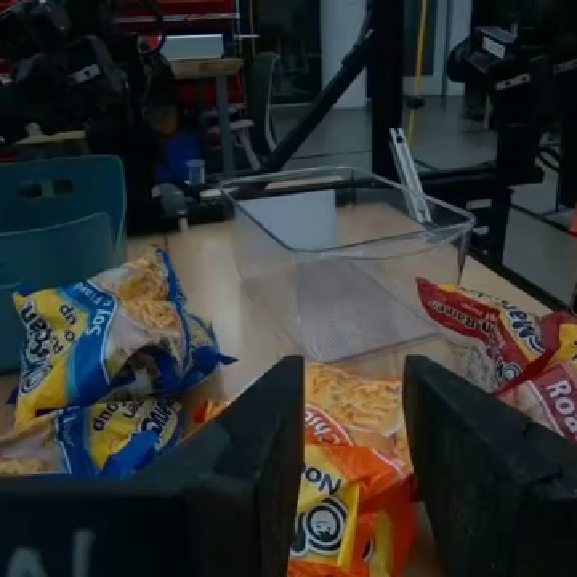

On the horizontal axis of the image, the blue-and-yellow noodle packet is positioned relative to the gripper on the left.
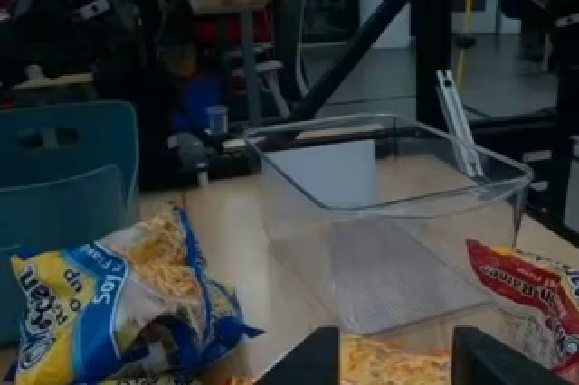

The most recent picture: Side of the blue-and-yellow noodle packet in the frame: left.
